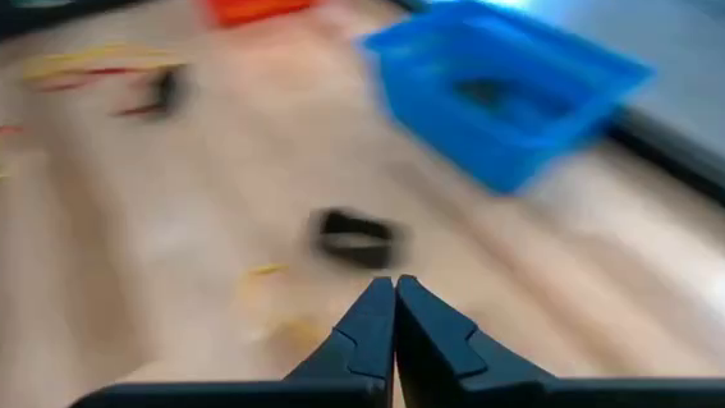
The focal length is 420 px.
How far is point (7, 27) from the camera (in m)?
0.44
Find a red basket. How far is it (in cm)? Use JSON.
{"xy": [238, 13], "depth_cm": 43.0}
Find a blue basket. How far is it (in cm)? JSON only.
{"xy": [556, 82], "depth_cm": 29.8}
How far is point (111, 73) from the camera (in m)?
0.39
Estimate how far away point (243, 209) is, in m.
0.27
